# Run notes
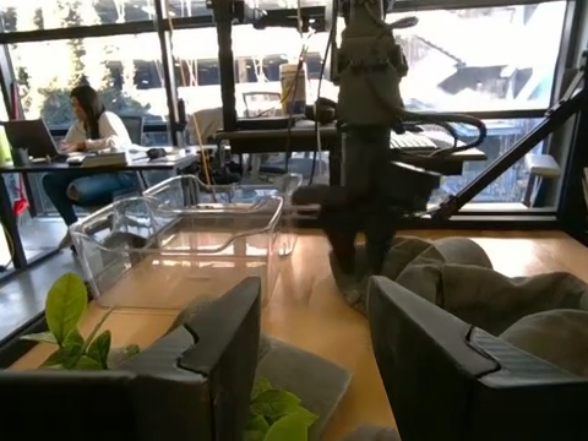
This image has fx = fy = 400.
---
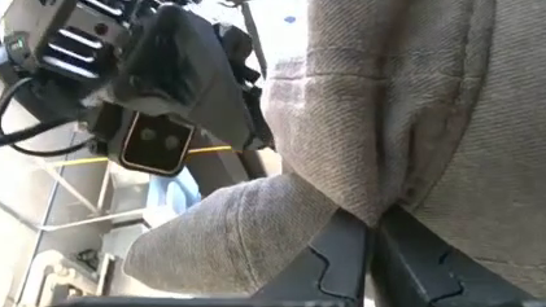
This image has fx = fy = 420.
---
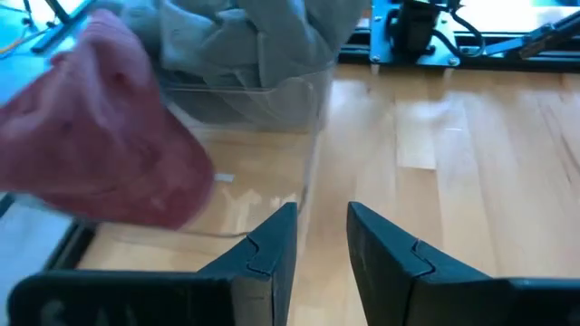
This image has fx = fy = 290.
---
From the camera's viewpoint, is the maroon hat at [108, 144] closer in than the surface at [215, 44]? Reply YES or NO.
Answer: YES
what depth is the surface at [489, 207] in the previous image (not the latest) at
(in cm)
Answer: 9.8 cm from the camera.
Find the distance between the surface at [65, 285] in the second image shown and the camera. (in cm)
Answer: The surface at [65, 285] in the second image shown sits about 405.1 cm away.
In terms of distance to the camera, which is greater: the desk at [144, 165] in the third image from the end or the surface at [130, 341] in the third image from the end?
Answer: The desk at [144, 165] in the third image from the end is farther.
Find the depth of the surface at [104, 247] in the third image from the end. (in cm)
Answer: It's 48.5 cm away.
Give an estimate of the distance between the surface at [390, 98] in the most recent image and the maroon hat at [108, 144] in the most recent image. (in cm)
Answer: I'd say 35.5 cm.
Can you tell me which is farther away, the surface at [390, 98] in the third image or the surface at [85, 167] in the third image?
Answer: the surface at [390, 98] in the third image
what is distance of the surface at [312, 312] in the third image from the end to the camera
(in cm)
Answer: About 48.1 cm.
